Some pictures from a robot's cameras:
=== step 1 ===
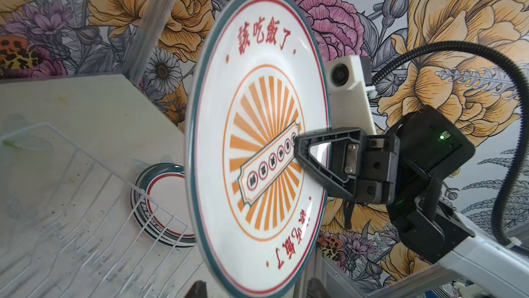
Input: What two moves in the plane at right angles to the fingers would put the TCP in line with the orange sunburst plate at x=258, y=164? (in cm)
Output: 0.2 cm right, then 2.4 cm up.
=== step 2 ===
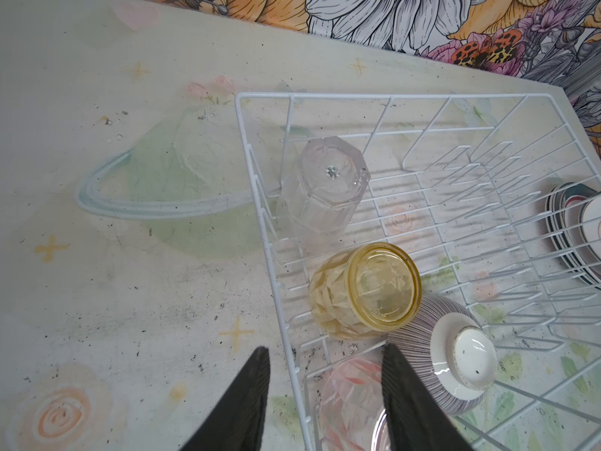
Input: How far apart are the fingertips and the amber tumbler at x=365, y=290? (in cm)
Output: 10.2 cm.
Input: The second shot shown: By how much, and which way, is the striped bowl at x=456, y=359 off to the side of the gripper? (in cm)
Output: 11.7 cm right.
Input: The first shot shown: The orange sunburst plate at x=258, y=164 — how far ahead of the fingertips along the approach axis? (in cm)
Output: 6.4 cm.
